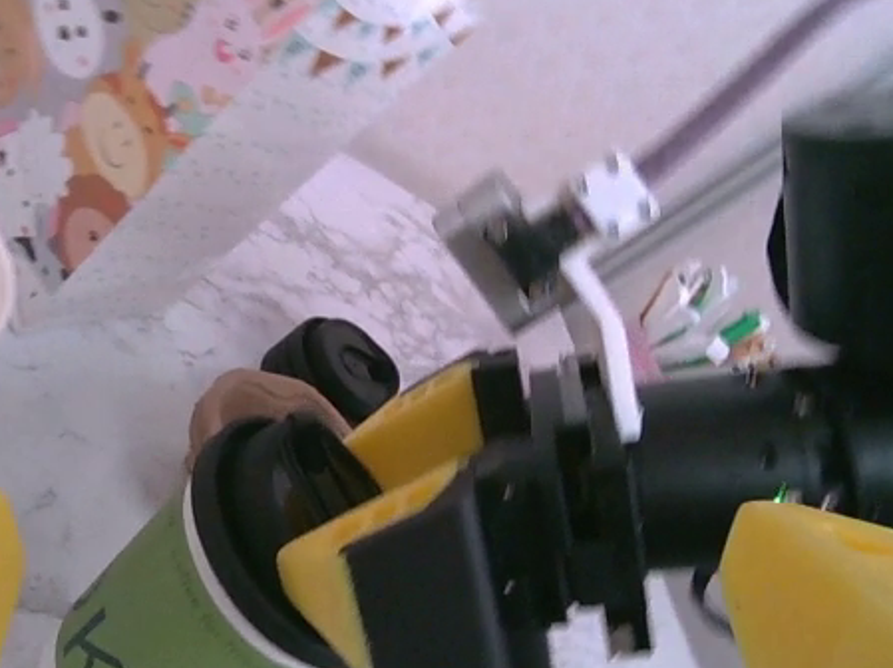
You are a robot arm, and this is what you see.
in terms of distance from the camera, is the spare black lid seen at (331,366) farther or closer than the cup seen at (160,657)?
a) closer
b) farther
b

Horizontal position check: is the cup seen at (160,657) right or left of the spare black lid seen at (331,366) in the image?
a) right
b) left
b

To reach the spare black lid seen at (331,366) in this image, which way should the cup seen at (160,657) go vertically?
a) down
b) up
b

